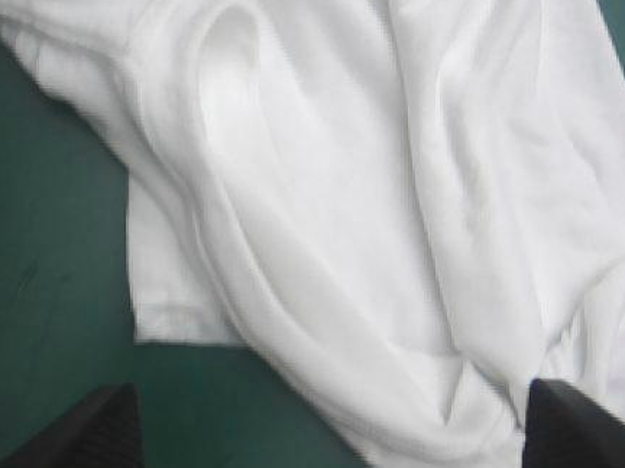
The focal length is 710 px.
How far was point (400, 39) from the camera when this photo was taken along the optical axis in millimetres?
317

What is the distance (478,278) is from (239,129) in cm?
11.6

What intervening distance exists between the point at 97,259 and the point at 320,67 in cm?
12.3

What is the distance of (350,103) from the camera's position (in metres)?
0.31

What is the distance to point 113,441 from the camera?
4.22 inches

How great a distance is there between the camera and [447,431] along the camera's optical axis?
286 mm

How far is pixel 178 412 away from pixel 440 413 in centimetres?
10.6

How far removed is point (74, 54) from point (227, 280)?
0.354ft

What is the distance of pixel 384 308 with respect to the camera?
0.983 feet

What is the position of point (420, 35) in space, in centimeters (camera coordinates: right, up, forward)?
(4.7, 8.7, 31.3)

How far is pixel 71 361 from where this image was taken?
276mm

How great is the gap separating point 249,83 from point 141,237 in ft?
0.24

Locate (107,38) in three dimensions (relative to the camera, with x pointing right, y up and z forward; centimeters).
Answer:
(-8.0, 7.7, 28.4)

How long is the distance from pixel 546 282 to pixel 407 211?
70 mm

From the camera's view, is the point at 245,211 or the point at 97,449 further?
the point at 245,211

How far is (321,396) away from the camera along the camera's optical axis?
288 mm

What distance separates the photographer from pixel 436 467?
0.29 meters

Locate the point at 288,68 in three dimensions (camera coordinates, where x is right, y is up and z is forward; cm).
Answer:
(-1.0, 7.0, 30.5)

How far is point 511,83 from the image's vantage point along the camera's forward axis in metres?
0.32

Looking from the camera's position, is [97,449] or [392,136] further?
[392,136]
